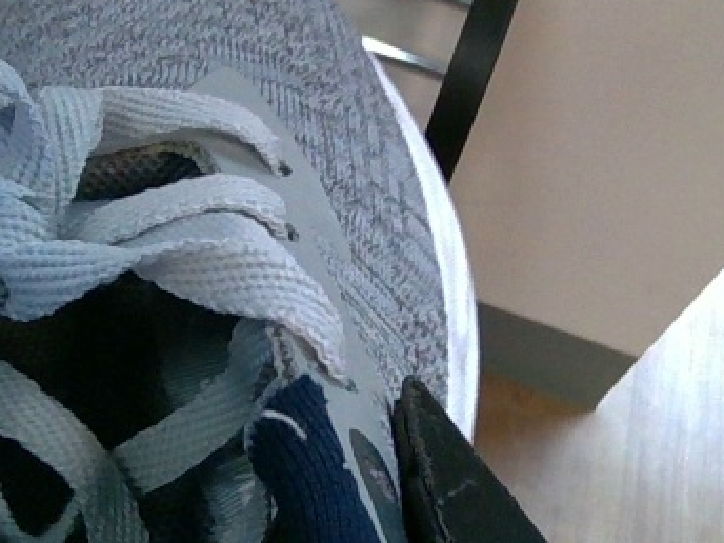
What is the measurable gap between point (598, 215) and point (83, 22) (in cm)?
50.7

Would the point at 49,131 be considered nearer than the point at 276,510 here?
No

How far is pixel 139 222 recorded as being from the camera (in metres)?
0.095

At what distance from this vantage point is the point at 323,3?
0.161 metres

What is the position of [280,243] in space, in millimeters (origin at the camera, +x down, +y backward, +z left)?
(-4, -103, 10)

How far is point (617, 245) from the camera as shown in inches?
24.63

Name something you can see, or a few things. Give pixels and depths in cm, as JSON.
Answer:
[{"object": "grey sneaker", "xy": [211, 102], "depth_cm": 11.6}]

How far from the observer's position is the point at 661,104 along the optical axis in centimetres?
51.5

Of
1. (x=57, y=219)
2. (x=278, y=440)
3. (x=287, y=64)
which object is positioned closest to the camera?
(x=278, y=440)

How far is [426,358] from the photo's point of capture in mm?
135

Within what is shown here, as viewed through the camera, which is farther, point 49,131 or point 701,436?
point 701,436

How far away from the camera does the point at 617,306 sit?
0.679m

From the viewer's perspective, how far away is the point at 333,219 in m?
0.134

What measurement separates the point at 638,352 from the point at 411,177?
595mm

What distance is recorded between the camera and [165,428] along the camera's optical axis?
4.52 inches

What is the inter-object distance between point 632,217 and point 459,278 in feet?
1.592

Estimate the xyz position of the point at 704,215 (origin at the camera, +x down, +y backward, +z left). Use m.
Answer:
(-0.038, -0.575, -0.231)
